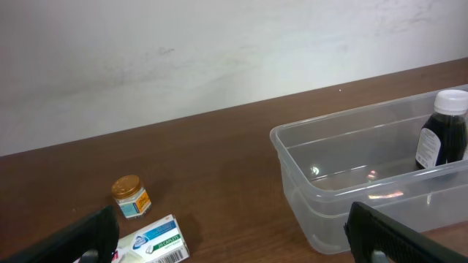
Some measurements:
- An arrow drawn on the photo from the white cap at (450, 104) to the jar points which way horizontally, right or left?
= left
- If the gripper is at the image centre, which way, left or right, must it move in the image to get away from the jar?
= right
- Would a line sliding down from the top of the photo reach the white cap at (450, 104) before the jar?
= yes
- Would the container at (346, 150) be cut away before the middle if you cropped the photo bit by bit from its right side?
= yes
